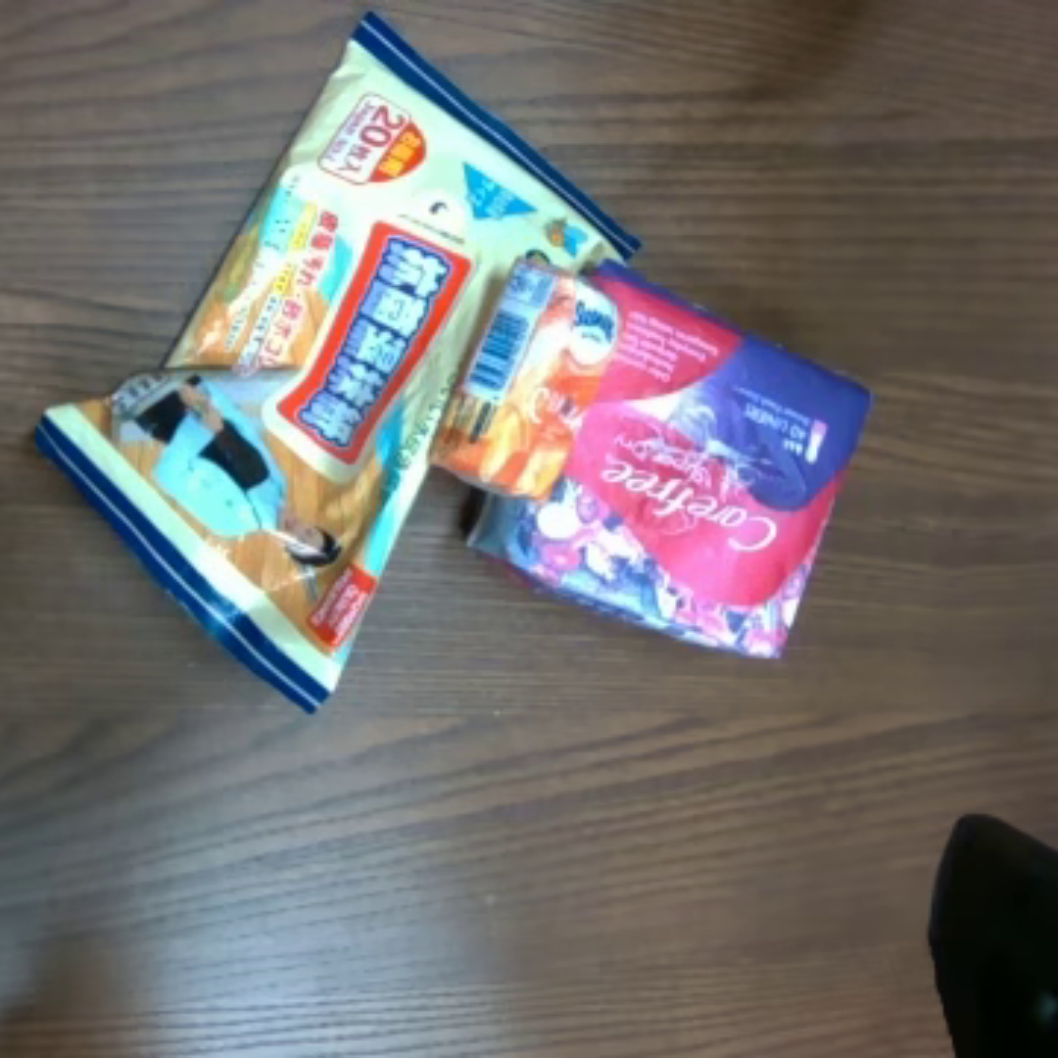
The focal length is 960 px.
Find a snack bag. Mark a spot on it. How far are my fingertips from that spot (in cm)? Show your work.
Where the fingertips would meet: pixel (404, 869), depth ≈ 9.5 cm
Snack bag: pixel (245, 459), depth ≈ 33.4 cm
Forward = object depth - fingertip depth = 33.4 - 9.5 = 23.9 cm
Right of the fingertips ≈ -5.8 cm
Down from the fingertips ≈ -5.9 cm
Total distance = sqrt(forward^2 + right^2 + down^2) = sqrt(23.9^2 + (-5.8)^2 + (-5.9)^2) = 25.3 cm
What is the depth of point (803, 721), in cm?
44.7
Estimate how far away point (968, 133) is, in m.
0.44
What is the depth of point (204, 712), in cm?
38.2
